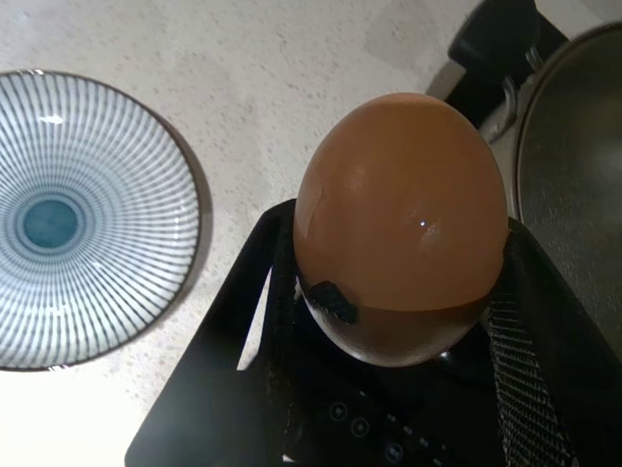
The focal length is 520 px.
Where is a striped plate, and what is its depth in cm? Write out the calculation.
Location: (27, 219)
Edge pixels: (10, 72), (45, 368)
Span in pixels = √((45 − 10)² + (368 − 72)²) = 298 px
Real span ≈ 17.1 cm
Distance = focal length × real span ÷ span in pixels = 520 × 17.1 ÷ 298 = 29.8 cm
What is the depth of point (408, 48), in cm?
39.8
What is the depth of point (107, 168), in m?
0.32
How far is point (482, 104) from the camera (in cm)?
36.7
